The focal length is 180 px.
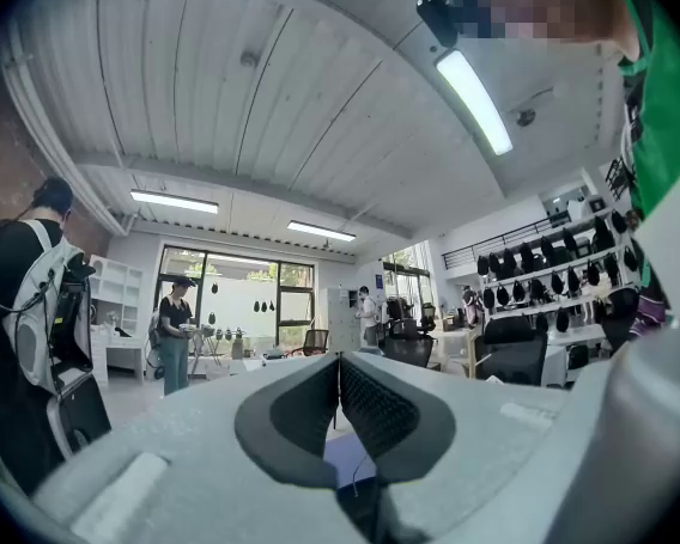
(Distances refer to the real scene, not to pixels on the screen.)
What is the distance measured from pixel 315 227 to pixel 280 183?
829 millimetres

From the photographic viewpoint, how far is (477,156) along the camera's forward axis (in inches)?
59.29

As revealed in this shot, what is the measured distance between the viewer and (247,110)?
1.159 m

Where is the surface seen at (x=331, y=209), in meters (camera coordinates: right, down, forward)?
(-0.138, -0.952, 2.663)

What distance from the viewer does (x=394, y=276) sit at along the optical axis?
5577 millimetres

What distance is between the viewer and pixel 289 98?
112.2 cm

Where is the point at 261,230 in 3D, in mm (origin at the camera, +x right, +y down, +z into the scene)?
(-1584, -838, 3428)

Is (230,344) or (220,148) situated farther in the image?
(230,344)

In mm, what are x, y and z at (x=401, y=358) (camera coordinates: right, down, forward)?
(535, 758, 1460)

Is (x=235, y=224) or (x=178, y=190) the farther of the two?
(x=235, y=224)

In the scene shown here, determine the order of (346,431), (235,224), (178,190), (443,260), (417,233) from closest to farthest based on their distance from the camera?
(346,431) < (178,190) < (235,224) < (417,233) < (443,260)

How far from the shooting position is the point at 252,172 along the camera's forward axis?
6.308ft

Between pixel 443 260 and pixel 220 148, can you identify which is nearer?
pixel 220 148

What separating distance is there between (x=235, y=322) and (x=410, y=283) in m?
5.012

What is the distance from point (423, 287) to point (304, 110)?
5724 mm

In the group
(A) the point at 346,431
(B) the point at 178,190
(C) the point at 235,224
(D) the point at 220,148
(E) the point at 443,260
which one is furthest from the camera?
(E) the point at 443,260

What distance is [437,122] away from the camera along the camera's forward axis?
1.329m

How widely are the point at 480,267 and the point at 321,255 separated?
3499mm

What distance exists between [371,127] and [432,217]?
2314mm

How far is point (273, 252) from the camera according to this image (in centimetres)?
418.1

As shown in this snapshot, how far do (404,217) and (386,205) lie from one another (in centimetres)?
58.8

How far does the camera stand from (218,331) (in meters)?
3.307

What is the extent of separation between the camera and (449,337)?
4734 millimetres
